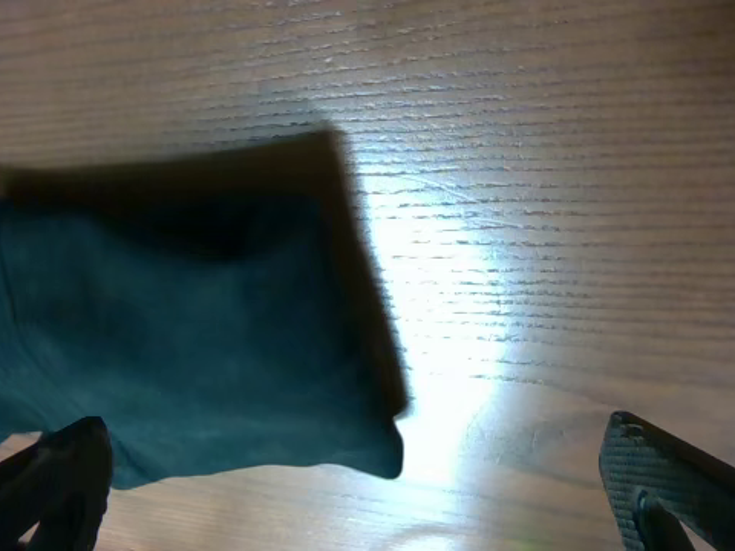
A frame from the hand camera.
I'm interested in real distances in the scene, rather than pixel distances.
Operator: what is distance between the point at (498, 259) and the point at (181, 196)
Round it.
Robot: About 12cm apart.
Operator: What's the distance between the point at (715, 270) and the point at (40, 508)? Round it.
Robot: Approximately 19cm.
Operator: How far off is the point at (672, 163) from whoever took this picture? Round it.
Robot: About 15cm from the camera.
